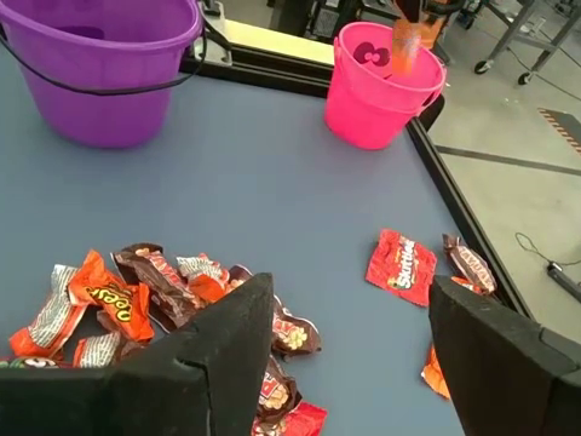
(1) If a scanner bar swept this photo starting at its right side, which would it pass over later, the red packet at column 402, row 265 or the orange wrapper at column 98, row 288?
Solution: The orange wrapper
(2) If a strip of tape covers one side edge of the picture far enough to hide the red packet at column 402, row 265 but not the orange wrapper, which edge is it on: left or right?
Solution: Right
